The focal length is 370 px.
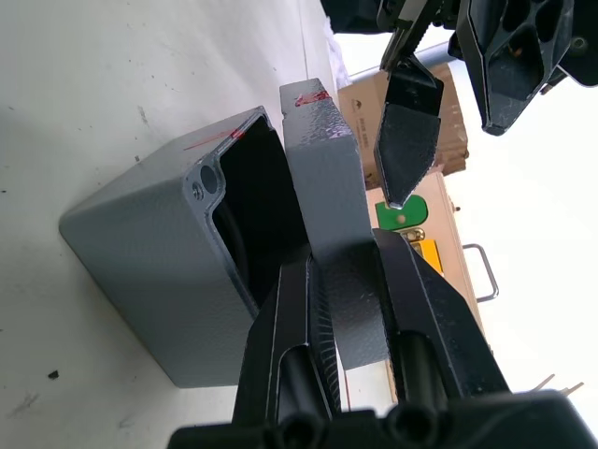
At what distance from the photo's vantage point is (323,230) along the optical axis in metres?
0.09

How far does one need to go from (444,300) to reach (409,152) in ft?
0.36

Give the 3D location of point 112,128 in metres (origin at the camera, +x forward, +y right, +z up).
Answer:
(0.119, -0.062, 0.031)

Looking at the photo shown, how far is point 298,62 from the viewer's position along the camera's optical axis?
39.1 cm

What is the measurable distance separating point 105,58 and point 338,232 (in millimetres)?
100

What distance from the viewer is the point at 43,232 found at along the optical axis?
0.295 feet

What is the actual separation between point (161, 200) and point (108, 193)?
0.03 metres

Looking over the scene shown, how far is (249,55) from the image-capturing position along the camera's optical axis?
0.813 feet

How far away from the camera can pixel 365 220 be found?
8.7cm

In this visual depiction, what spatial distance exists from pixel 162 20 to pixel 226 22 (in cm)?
7.5

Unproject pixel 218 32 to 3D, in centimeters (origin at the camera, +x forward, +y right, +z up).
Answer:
(20.7, -4.7, 10.9)

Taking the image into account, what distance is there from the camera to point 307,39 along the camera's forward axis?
456 millimetres

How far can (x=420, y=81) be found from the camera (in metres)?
0.18

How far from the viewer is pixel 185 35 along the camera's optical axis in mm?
173

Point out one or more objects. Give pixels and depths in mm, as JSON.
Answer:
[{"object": "grey box", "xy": [158, 271], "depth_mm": 96}]

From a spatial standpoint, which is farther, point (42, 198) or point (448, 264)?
point (448, 264)

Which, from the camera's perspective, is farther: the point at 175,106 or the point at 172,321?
the point at 175,106

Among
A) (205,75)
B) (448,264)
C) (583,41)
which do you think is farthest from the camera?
(448,264)
